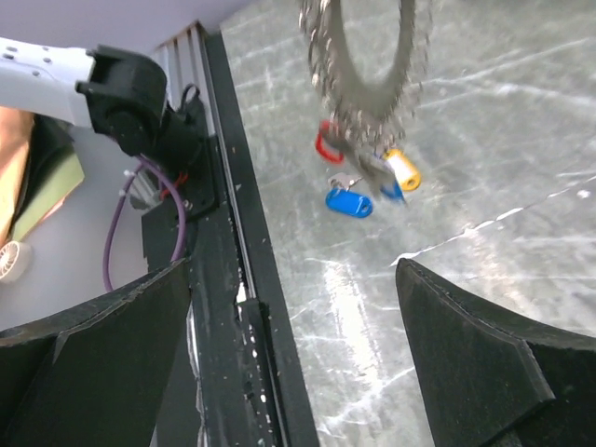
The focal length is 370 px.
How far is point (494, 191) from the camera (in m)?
0.30
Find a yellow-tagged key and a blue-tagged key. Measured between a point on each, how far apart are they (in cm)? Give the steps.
Yellow-tagged key: at (408, 177), depth: about 33.5 cm
Blue-tagged key: at (342, 200), depth: about 35.2 cm
Offset across the image: about 6.2 cm
Depth offset = 35.2 - 33.5 = 1.7 cm
Straight-line distance = sqrt(offset across the image^2 + depth offset^2) = sqrt(6.2^2 + 1.7^2) = 6.4 cm
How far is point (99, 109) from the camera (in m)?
0.36
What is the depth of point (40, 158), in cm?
59.1
